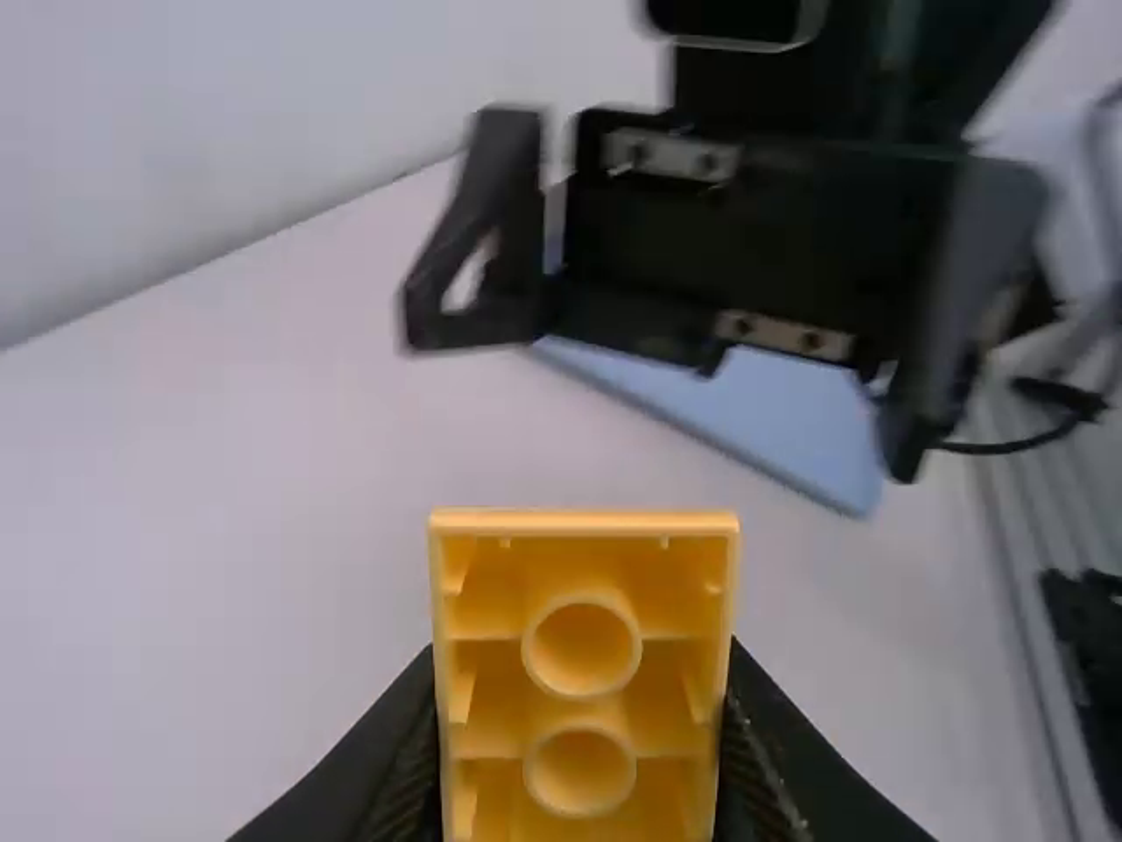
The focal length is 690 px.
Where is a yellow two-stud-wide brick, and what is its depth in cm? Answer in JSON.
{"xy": [582, 623], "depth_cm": 7.7}
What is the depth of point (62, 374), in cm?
40.0
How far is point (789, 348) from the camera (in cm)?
19.8
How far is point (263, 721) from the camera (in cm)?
29.8
